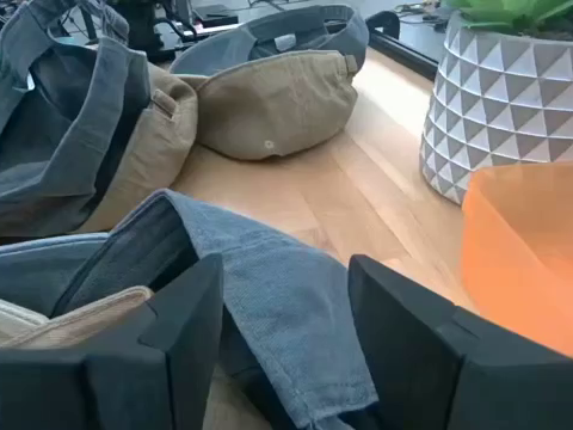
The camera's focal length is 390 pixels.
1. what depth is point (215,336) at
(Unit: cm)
9.0
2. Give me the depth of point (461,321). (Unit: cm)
7.2
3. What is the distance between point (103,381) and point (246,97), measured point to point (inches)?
13.5
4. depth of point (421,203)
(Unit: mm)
319
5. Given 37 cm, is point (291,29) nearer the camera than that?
nope
